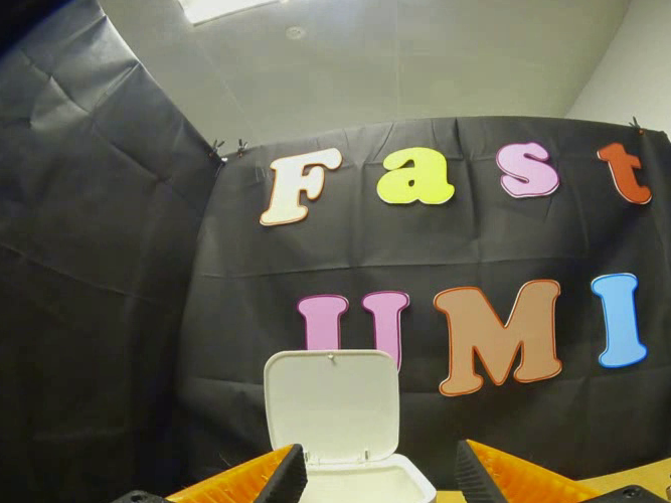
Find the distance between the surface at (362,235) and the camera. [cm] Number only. 90.5
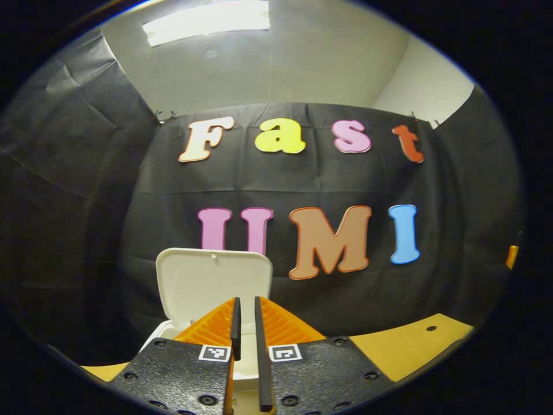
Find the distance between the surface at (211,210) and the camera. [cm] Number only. 71.5
